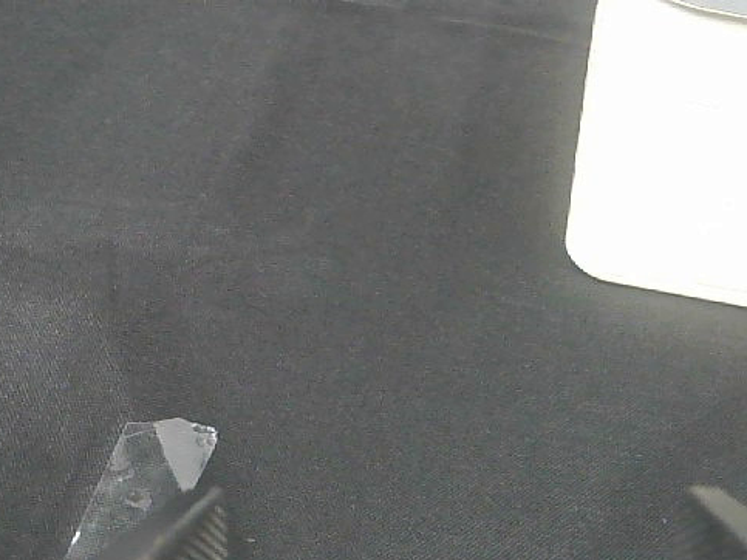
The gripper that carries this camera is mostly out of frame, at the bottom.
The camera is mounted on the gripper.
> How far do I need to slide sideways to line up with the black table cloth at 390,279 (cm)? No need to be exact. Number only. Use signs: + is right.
-3
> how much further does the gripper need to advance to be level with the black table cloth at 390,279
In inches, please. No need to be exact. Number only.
14
